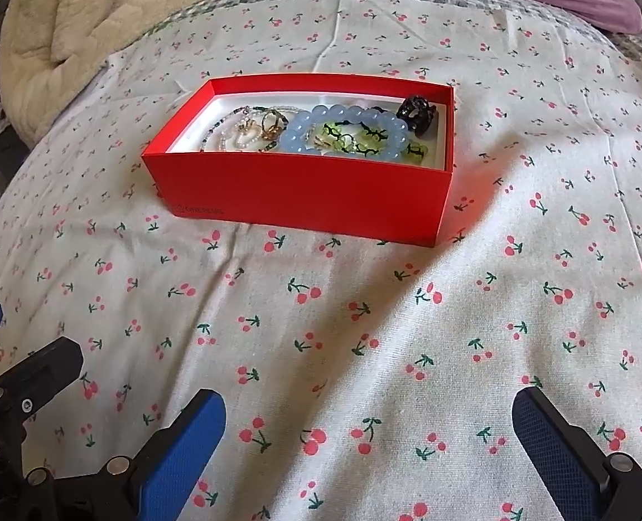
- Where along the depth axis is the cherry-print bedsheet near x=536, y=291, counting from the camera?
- Its depth is about 0.162 meters.
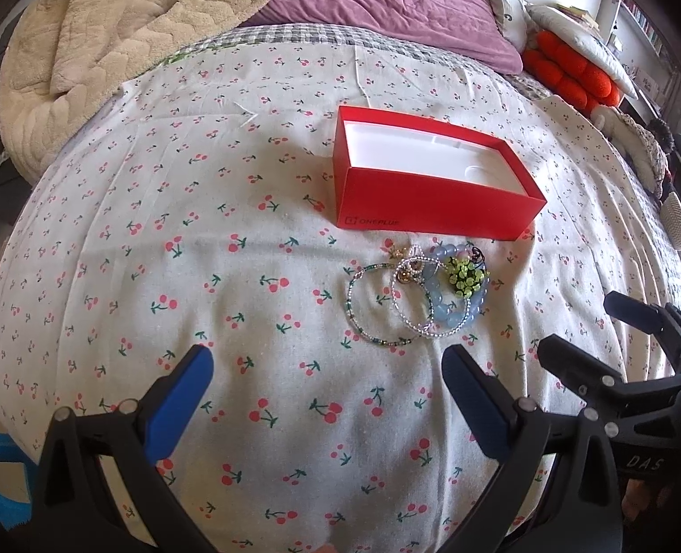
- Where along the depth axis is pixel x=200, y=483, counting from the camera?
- Its depth is about 0.108 meters.
